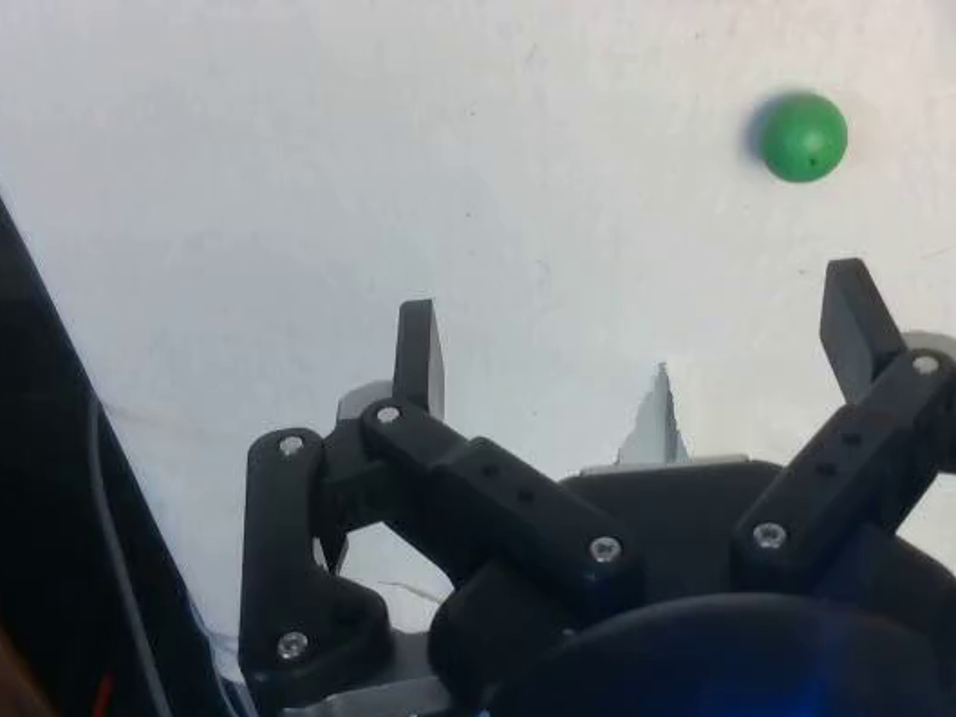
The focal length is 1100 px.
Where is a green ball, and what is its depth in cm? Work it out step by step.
Location: (805, 134)
Edges: (804, 94), (804, 181)
Span in pixels = 181 - 94 = 87 px
Actual span ~ 4.2 cm
Depth = focal length * actual span / span in pixels = 1100 * 4.2 / 87 = 53.1 cm
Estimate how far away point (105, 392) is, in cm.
72.9
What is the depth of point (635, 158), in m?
0.595
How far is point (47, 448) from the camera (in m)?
1.265
